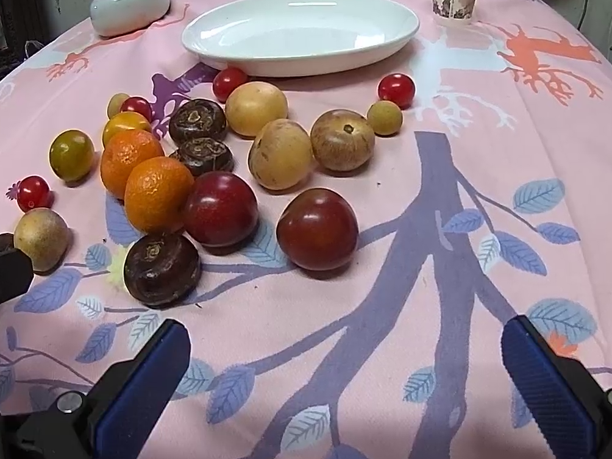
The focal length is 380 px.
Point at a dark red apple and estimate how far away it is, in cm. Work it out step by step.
Position in the image: (316, 232)
Edge pixels: (284, 210), (355, 251)
Apparent span = sqrt((355 - 284)^2 + (251 - 210)^2) = 82 px
True span: about 3.8 cm
Distance from the camera = focal length * true span / apparent span = 380 * 3.8 / 82 = 17.6 cm
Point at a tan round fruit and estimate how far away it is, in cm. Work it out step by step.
Position in the image: (279, 158)
Edge pixels: (254, 176), (307, 134)
Apparent span = sqrt((307 - 254)^2 + (176 - 134)^2) = 68 px
True span: about 3.9 cm
Distance from the camera = focal length * true span / apparent span = 380 * 3.9 / 68 = 21.8 cm
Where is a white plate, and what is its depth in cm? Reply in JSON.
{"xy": [316, 32], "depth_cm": 40.3}
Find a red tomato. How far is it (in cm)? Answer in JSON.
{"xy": [398, 89], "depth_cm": 28.2}
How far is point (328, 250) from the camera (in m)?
0.170
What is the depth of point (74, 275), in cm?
17.8
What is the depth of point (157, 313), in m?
0.166
